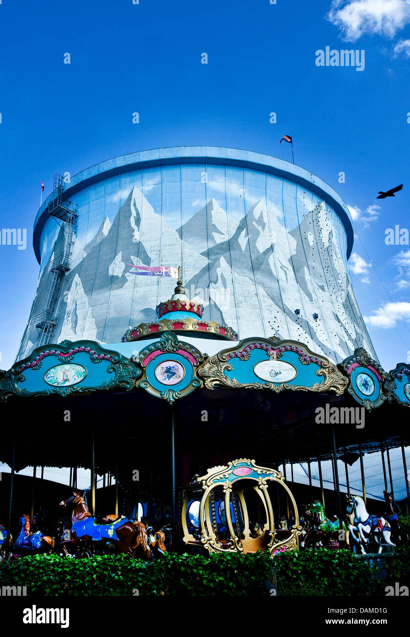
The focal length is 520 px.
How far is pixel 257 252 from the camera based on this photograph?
26.3 meters

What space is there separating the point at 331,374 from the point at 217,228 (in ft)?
52.9

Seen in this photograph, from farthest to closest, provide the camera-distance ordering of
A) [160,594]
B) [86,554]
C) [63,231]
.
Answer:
1. [63,231]
2. [86,554]
3. [160,594]

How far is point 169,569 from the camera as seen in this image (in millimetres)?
7652

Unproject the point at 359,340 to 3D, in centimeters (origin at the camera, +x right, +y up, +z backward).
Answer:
(824, -116, -2783)

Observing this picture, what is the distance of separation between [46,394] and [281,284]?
1653 cm

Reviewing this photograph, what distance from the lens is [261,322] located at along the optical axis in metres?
24.3

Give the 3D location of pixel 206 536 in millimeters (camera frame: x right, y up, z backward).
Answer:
(31, -4154, -9961)

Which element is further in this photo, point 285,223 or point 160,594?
point 285,223

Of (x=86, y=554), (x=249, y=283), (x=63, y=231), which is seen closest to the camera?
(x=86, y=554)

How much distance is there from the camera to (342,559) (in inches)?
306

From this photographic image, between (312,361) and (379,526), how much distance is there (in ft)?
13.6

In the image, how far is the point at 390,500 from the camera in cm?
1341

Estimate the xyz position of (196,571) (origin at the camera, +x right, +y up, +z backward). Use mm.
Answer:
(-114, -3605, -7453)

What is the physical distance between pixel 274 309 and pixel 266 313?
0.47m

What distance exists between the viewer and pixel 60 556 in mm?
9891

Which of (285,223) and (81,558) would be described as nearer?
(81,558)

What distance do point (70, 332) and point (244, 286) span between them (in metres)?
8.78

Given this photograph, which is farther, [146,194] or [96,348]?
[146,194]

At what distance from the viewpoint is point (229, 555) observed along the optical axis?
25.5ft

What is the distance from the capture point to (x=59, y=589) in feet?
24.4

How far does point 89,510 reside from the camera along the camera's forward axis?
12.3 m

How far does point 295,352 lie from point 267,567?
526cm
